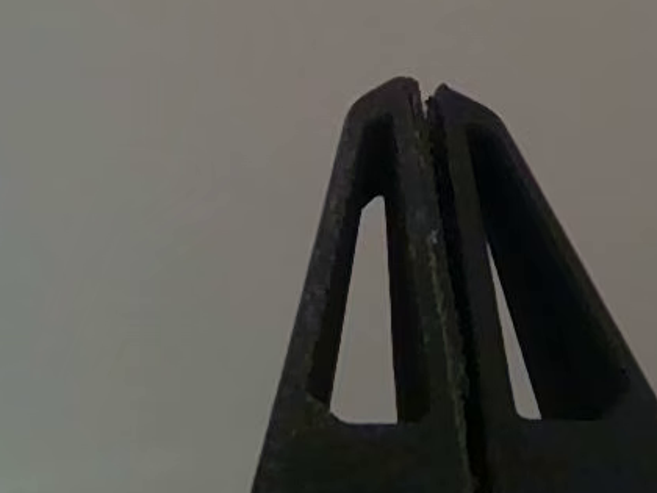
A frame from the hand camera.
As far as I can tell, the point at x=163, y=412 is 0.77 m from the camera.
As far as I can tell, the point at x=33, y=32 is 0.53 m from the camera.
As far as I can tell, the point at x=296, y=91 is 0.55 m from the camera.
